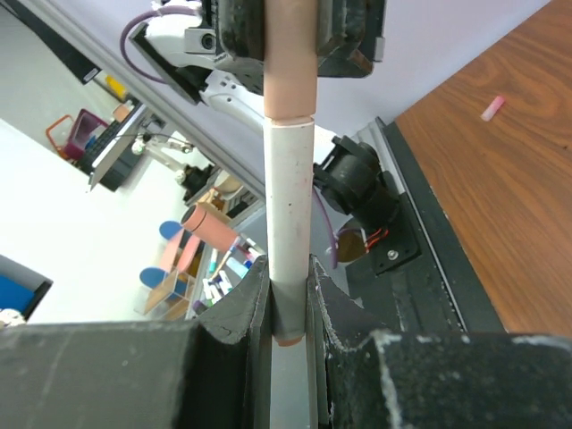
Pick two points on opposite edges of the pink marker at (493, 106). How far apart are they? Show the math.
True size ≈ 4.5 cm
Edge pixels: (483, 120), (502, 96)
Apparent size = √((502 − 483)² + (120 − 96)²) = 31 px
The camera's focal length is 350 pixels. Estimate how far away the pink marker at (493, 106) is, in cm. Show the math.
Distance from the camera = focal length × true size ÷ apparent size = 350 × 4.5 ÷ 31 = 50.8 cm
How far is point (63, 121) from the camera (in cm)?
274.9
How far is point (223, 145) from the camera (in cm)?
77.4
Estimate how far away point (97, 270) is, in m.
2.367
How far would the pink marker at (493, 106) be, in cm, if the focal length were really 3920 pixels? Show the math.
Distance from the camera = focal length × true size ÷ apparent size = 3920 × 4.5 ÷ 31 = 569.0 cm
